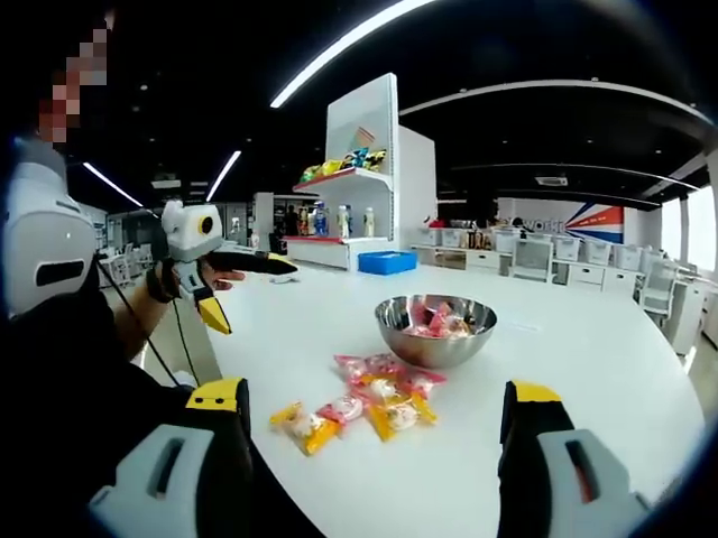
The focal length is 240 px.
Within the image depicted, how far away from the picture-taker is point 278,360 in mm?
372

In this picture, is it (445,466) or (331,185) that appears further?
(331,185)

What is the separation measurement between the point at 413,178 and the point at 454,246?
1.257 metres

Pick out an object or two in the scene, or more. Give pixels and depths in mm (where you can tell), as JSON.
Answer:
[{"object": "shelf", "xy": [357, 174], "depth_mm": 1171}, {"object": "white worktop", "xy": [583, 381]}, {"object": "metal bowl", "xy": [435, 330], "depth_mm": 394}]

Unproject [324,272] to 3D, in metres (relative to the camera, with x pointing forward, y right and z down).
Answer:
(1.189, -0.229, 0.015)

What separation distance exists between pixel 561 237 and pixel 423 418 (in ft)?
7.625

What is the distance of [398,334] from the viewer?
0.307 meters

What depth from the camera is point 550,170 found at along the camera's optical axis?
4183 millimetres

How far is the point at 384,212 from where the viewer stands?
1.395 meters

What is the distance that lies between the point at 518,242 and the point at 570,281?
68.4 centimetres

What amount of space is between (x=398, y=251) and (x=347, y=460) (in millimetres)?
1305

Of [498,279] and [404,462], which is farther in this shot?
[498,279]

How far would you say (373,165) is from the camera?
1318 millimetres

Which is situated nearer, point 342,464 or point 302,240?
point 342,464

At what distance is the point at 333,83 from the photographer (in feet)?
7.352

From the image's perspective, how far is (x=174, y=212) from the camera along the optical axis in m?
0.219

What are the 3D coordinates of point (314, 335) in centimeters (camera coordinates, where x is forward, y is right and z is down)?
(47.9, -11.7, 14.0)

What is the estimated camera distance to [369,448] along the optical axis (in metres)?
0.199
